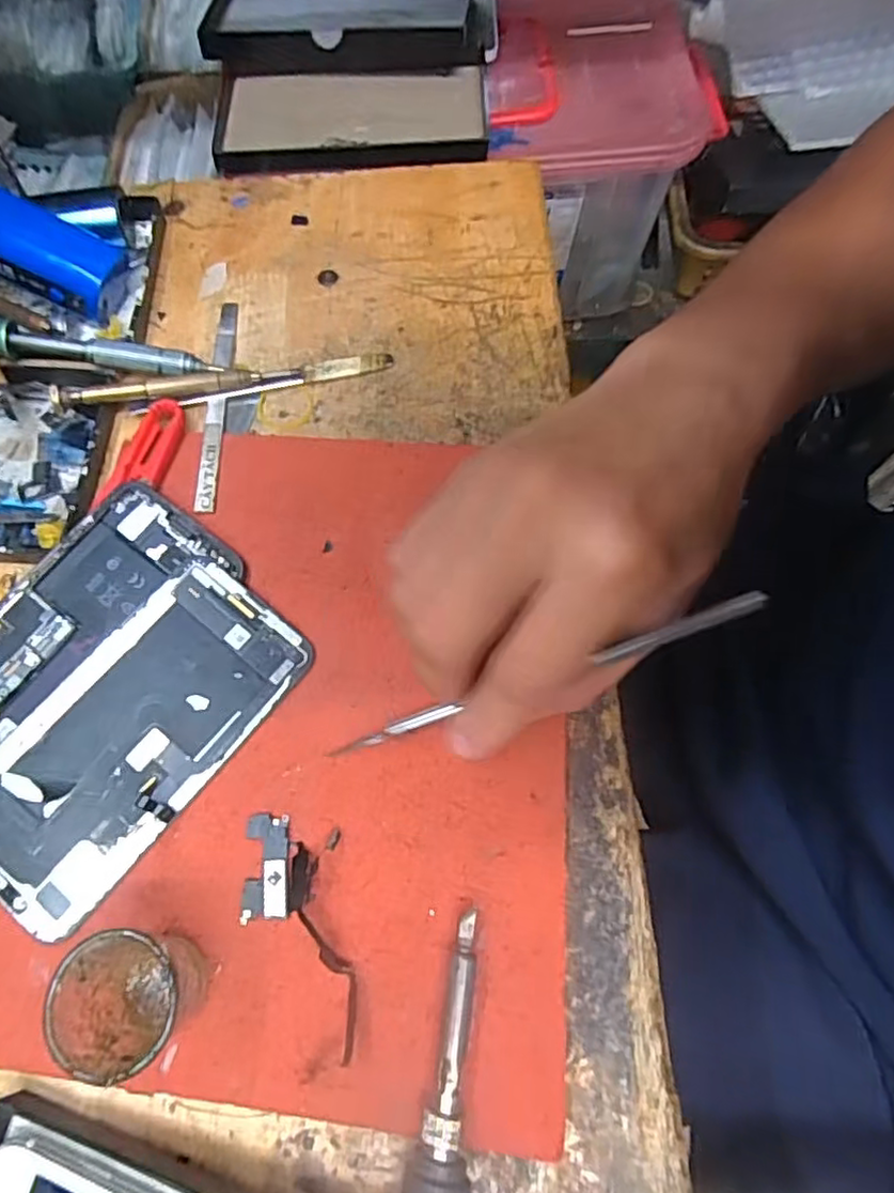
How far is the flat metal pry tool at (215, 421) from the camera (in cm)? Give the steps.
Opposite edges: (230, 303), (202, 514)
True size across the line of sight ≈ 10.2 cm
Size in pixels = √((230 - 202)² + (514 - 303)²) = 213 px
Focal length ≈ 680 px
Distance = focal length · true size / size in pixels = 680 · 10.2 / 213 = 32.6 cm
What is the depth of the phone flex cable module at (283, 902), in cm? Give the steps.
Opposite edges: (261, 812), (344, 1066)
True size across the line of sight ≈ 9.0 cm
Size in pixels = √((344 - 261)² + (1066 - 812)²) = 267 px
Distance = focal length · true size / size in pixels = 680 · 9.0 / 267 = 22.9 cm
